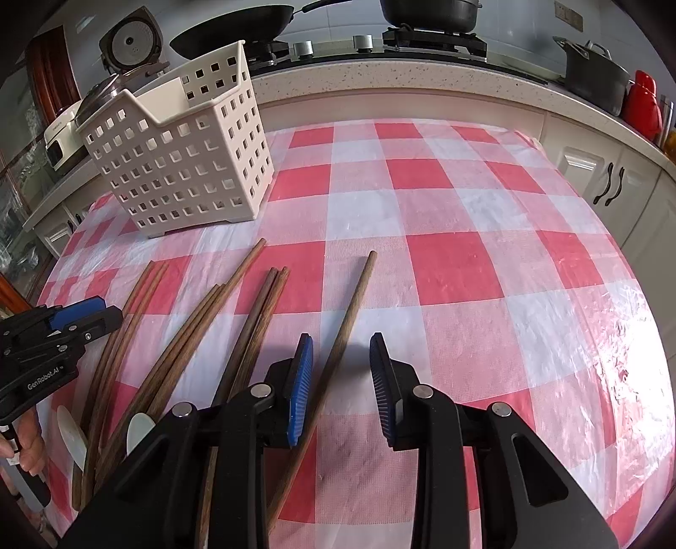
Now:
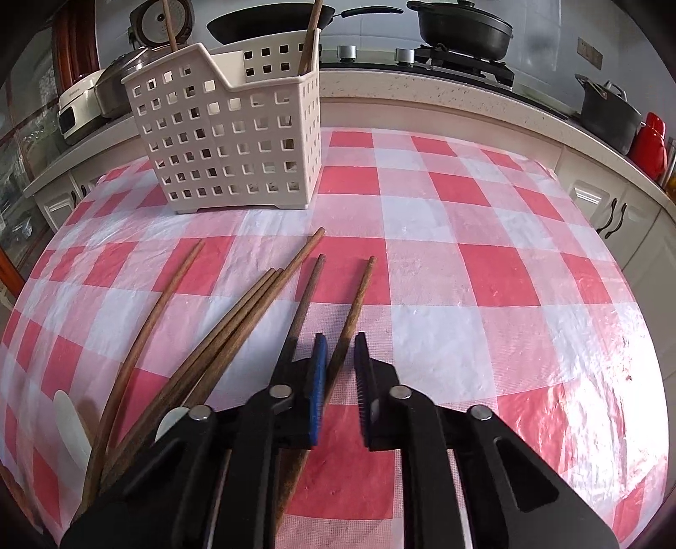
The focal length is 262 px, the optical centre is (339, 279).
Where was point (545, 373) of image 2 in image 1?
[504, 377]
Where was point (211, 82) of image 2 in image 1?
[144, 122]
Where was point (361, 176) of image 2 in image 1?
[313, 175]
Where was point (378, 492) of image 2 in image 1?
[300, 496]
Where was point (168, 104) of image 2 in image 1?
[116, 146]
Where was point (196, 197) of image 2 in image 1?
[159, 222]
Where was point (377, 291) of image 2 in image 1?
[309, 297]
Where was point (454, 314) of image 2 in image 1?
[389, 316]
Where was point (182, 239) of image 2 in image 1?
[151, 262]
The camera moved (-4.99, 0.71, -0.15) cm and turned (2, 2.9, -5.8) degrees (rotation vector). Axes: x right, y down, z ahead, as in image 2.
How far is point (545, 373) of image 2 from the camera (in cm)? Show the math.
Same point in image 1: (504, 377)
Lens distortion: too large to triangulate
Depth by eye ~ 11.4 cm
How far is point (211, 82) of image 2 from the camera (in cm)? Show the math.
Same point in image 1: (144, 122)
Lens distortion: too large to triangulate
Depth by eye ~ 12.2 cm
